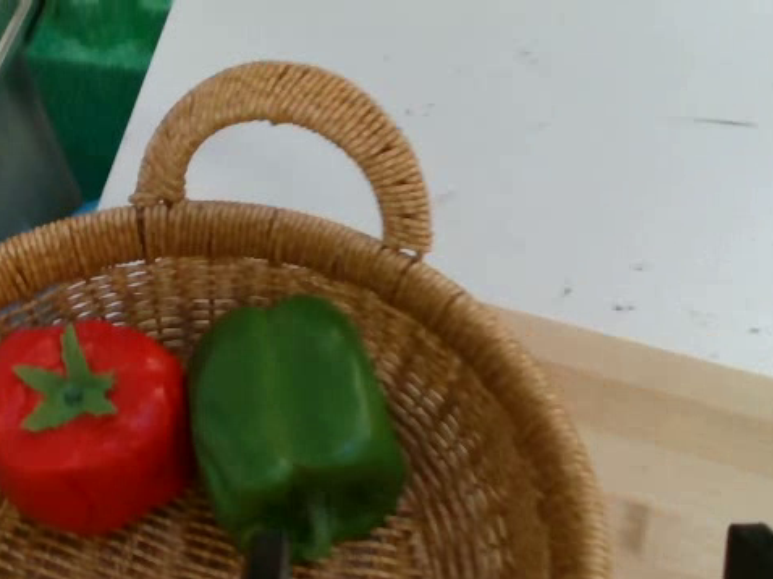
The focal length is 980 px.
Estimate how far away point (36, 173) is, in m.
0.730
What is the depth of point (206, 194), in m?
0.476
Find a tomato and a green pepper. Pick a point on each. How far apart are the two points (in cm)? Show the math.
Tomato: at (76, 424), depth ≈ 32.0 cm
Green pepper: at (290, 424), depth ≈ 31.1 cm
Difference in the image plane ≈ 7.0 cm
Depth difference = 32.0 − 31.1 = 0.9 cm
Total distance = √(difference in the image plane² + depth difference²) = √(7.0² + 0.9²) = 7.1 cm
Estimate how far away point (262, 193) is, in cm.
47.4
